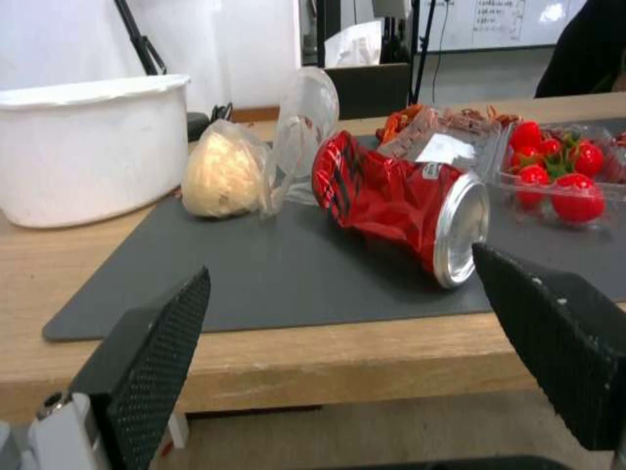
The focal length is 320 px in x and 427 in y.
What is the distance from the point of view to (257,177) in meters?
0.31

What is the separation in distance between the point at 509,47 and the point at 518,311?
9.866ft

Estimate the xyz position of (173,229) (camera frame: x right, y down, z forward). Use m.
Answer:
(-0.134, -0.006, 0.307)

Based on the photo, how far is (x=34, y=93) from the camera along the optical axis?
0.40 m

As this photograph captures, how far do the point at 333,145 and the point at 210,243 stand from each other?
0.12 m

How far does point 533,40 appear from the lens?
2434 mm

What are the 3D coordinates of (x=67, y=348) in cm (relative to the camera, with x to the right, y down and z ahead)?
(-15.4, 5.2, 19.7)

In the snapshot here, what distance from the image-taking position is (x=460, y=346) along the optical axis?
176mm

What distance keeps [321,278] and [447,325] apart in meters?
0.09

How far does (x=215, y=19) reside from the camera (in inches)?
26.78

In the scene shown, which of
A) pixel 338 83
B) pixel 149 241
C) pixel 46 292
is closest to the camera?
pixel 46 292

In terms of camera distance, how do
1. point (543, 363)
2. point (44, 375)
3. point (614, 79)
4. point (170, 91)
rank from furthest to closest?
1. point (614, 79)
2. point (170, 91)
3. point (44, 375)
4. point (543, 363)

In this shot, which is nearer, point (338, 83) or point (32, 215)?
point (32, 215)

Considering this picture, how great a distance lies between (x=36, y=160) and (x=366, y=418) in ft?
3.39

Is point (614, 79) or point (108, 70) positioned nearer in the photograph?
point (108, 70)

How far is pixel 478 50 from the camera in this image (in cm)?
244.8

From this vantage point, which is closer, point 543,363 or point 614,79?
point 543,363

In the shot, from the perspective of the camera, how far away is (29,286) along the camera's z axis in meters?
0.26

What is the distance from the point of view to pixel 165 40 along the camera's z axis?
0.70 meters

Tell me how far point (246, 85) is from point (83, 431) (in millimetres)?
709

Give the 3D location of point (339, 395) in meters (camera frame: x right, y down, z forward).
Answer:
(0.016, 0.068, 0.181)

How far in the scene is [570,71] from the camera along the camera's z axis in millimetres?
1614

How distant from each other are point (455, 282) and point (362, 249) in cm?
7.8
